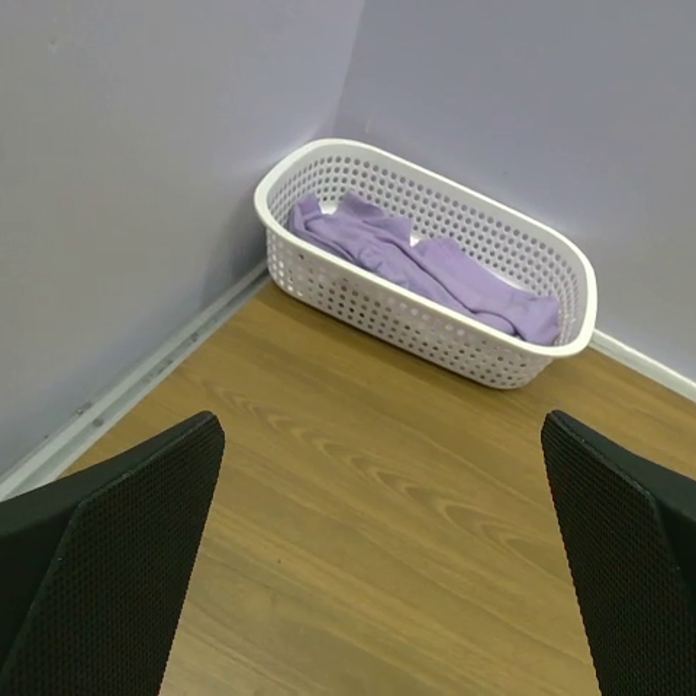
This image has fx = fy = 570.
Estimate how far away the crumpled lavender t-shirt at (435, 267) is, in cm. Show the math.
True span ≈ 32.2 cm
Edges: (298, 202), (558, 326)
Apparent span = √((558 - 298)² + (326 - 202)²) = 288 px
Distance = focal length · true span / apparent span = 570 · 32.2 / 288 = 63.7 cm
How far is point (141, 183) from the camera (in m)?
0.412
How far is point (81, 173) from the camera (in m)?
0.356
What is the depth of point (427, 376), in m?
0.571
